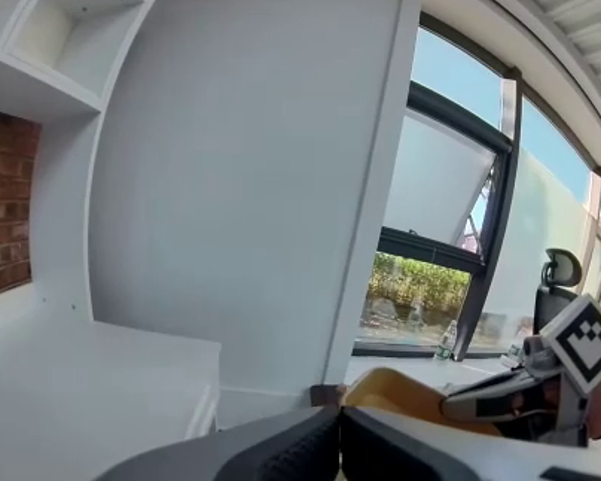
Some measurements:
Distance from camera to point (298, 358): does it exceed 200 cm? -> No.
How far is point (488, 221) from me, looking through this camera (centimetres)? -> 115.4 cm.
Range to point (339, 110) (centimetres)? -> 80.0 cm.
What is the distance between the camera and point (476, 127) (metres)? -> 1.072 m.
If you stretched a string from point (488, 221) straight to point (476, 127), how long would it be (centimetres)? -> 58.3 cm.
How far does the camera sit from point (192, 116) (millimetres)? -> 774 mm.
